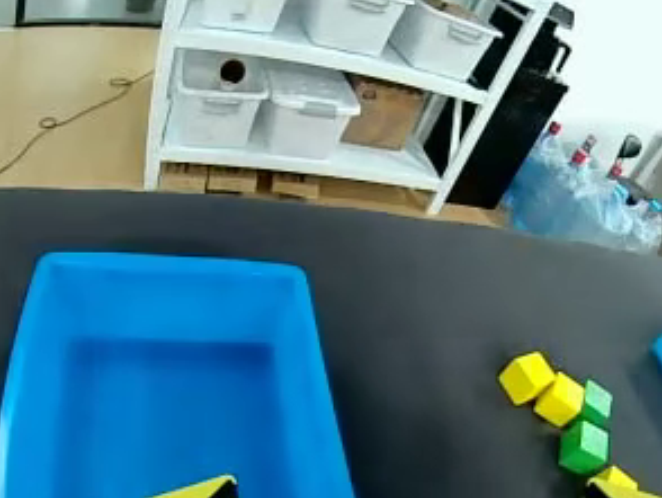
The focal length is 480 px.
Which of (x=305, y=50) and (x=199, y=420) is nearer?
(x=199, y=420)

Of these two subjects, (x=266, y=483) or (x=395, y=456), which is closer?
(x=266, y=483)

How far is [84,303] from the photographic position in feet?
0.900

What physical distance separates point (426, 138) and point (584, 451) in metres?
1.836

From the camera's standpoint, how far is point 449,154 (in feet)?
5.980

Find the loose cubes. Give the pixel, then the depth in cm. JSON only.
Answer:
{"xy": [568, 411], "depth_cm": 33.7}

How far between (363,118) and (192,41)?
0.706 m

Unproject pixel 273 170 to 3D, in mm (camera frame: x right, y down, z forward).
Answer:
(-212, -287, 1707)

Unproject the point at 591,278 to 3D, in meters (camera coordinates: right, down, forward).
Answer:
(0.333, 0.031, 0.546)

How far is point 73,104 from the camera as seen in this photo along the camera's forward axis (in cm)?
175.5

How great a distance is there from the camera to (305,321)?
0.269m

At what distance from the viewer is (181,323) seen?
0.303 m

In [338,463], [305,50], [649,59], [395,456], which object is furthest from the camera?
[649,59]

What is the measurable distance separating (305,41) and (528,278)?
1137mm

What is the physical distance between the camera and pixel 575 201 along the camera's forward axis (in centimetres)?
165.3

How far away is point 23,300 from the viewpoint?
301mm

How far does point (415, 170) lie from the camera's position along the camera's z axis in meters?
1.795

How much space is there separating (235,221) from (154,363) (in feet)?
0.547
